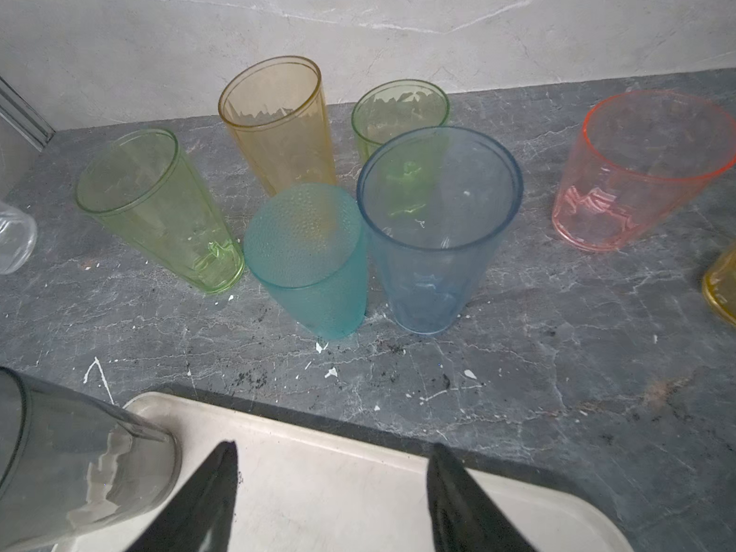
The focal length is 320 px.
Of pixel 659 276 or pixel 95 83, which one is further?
pixel 95 83

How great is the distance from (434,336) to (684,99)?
0.231m

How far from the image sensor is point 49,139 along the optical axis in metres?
0.554

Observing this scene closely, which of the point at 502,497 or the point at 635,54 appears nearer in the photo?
the point at 502,497

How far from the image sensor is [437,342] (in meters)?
0.274

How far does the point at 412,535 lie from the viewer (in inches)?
8.33

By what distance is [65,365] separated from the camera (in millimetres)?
297

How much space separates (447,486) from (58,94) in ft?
2.561

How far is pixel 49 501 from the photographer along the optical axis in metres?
0.136

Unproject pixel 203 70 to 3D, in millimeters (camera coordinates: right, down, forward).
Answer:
(-247, -289, 445)

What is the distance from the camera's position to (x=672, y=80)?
38.6 cm

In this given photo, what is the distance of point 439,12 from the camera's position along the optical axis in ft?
1.231

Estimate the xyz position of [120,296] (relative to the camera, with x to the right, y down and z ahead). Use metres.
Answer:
(-0.285, 0.023, 0.331)

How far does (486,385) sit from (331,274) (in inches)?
6.13

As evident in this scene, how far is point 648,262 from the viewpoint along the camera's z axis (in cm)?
29.0

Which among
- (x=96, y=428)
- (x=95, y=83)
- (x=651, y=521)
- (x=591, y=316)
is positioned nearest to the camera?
(x=96, y=428)

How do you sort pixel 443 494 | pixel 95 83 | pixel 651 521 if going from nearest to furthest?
1. pixel 443 494
2. pixel 651 521
3. pixel 95 83

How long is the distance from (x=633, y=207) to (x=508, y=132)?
0.579 feet

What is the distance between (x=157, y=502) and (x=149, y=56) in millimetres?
540

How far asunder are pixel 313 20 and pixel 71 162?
45.2cm

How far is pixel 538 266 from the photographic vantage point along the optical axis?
11.71 inches

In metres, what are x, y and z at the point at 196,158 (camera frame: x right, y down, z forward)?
(-0.250, -0.160, 0.429)
